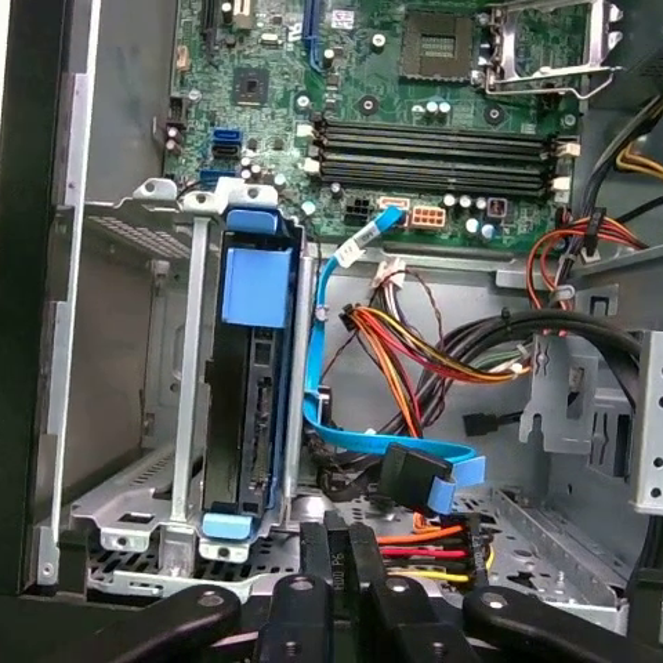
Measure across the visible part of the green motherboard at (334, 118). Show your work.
Physical size: about 24.1 cm
Edge pixels: (170, 110), (577, 130)
Apparent size = sqrt((577 - 170)^2 + (130 - 110)^2) = 407 px
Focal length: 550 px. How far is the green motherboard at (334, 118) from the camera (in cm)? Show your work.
Distance from the camera = focal length * physical size / apparent size = 550 * 24.1 / 407 = 32.6 cm
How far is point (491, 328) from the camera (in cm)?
28.6
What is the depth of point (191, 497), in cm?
20.0
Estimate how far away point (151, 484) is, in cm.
23.8
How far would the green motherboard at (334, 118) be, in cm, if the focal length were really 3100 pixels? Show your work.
Distance from the camera = focal length * physical size / apparent size = 3100 * 24.1 / 407 = 183.6 cm
